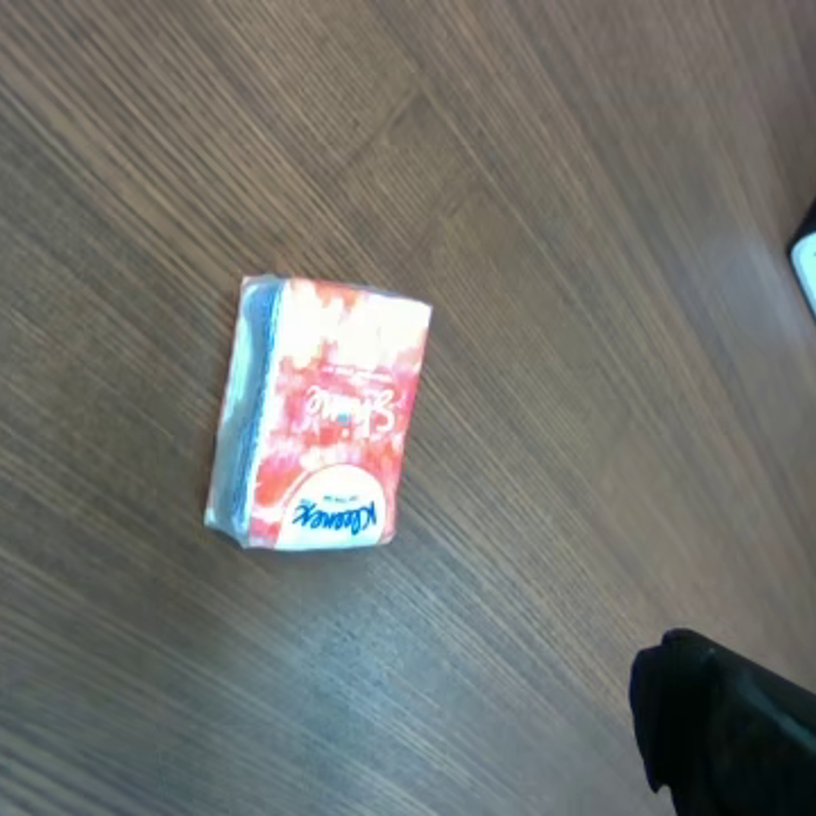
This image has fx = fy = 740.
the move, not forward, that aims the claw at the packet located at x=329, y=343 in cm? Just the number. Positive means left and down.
[-0.8, -0.1]

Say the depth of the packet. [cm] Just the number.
19.9

